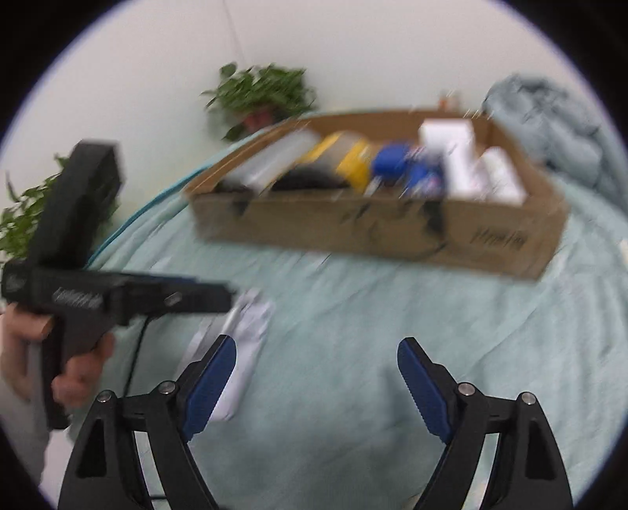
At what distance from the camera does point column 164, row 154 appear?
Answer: 0.700 meters.
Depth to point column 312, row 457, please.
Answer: 0.115 meters.
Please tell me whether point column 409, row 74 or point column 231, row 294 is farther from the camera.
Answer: Point column 409, row 74.
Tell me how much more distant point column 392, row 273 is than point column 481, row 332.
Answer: 0.065 meters.
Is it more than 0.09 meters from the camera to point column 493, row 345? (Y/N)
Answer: Y.
